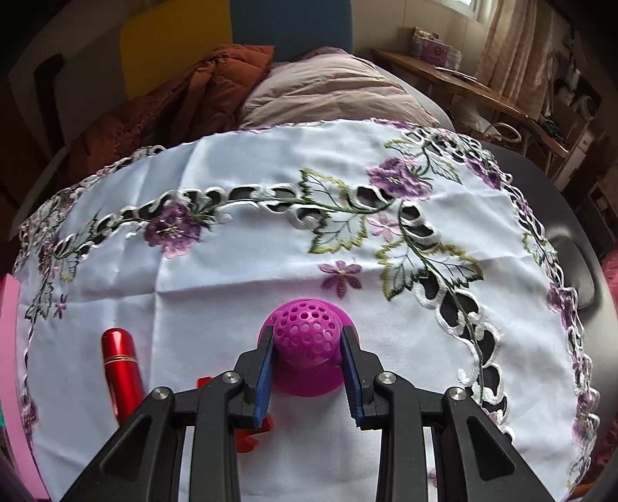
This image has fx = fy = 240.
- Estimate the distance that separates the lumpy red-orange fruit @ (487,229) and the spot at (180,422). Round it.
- lumpy red-orange fruit not found
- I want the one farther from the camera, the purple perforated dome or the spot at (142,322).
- the spot at (142,322)
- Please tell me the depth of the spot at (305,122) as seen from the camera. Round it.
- 13 inches
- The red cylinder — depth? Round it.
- 4 inches
